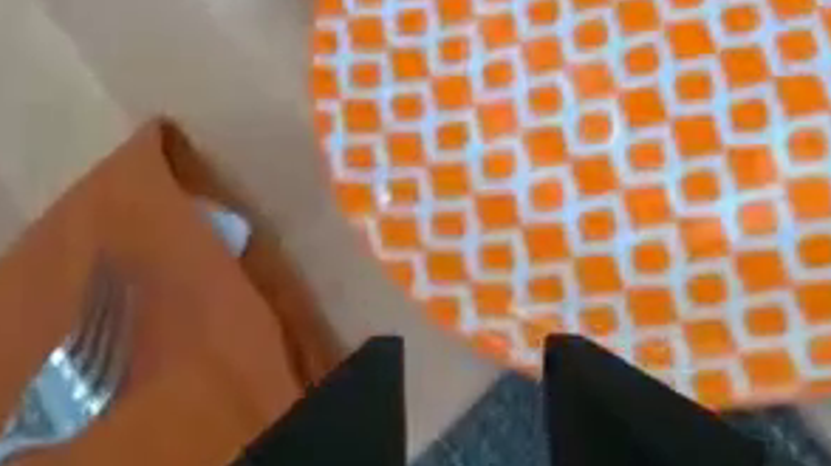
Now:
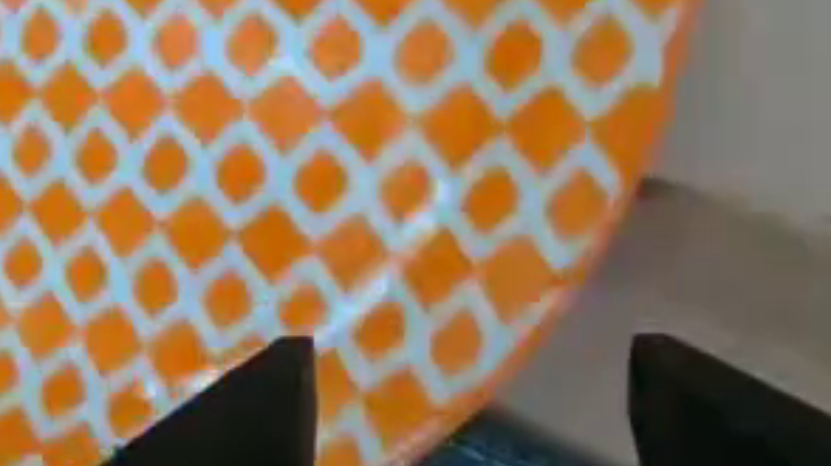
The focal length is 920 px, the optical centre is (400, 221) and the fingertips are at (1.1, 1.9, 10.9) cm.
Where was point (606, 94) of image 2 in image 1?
out of view
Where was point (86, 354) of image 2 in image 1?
[522, 242]
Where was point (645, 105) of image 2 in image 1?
out of view
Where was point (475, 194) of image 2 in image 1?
out of view
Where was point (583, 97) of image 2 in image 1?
out of view
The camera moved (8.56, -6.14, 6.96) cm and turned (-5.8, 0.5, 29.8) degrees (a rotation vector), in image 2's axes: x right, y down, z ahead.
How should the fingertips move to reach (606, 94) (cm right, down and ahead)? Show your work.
Match in image 1: out of view, so can't triangulate
Depth by eye ~ 13.4 cm
Right of the camera = (x - centre x) * depth / focal length = (606 - 400) * 13.4 / 920 = 3.0 cm
Down from the camera = (y - centre y) * depth / focal length = (94 - 221) * 13.4 / 920 = -1.8 cm
From the fingertips = (right, down, depth) - fingertips = (3.0, -1.8, 13.4) - (1.1, 1.9, 10.9) = (1.9, -3.7, 2.5) cm
Between the fingers? no
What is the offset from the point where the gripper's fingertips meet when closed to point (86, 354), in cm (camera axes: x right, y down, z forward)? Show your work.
Match in image 1: (522, 242)
Lens distortion: small
Without the rotation = (522, 242) rotated by (5.8, -0.5, -29.8) degrees = (485, 91)
Shift in x = 485 - 86 = 399 px
Pixels from centre = 485 - 400 = 85 px
Depth = (focal length * move right - pixels from centre * move ahead) / shift = (920 * 8.56 - 85 * 6.96) / 399 = (7875.2 - 591.6) / 399 = 7283.6 / 399 = 18.3 cm
Right of the camera = (x - centre x) * depth / focal length = (86 - 400) * 18.3 / 920 = -6.2 cm
Down from the camera = (y - centre y) * depth / focal length = (354 - 221) * 18.3 / 920 = 2.6 cm
From the fingertips = (right, down, depth) - fingertips = (-6.2, 2.6, 18.3) - (1.1, 1.9, 10.9) = (-7.3, 0.7, 7.4) cm
Between the fingers? no
